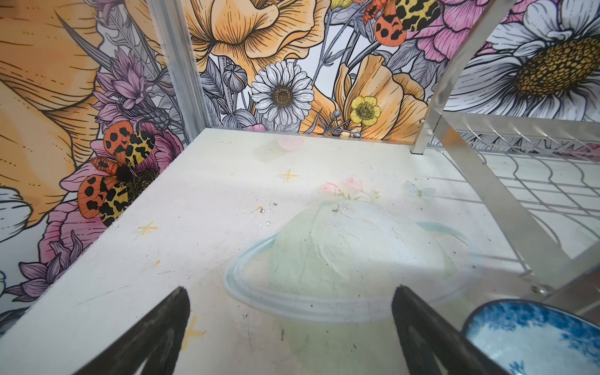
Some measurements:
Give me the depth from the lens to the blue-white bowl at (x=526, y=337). 0.138 metres.
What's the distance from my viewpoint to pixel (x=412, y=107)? 0.403 metres.
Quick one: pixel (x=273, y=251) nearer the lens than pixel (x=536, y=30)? Yes.
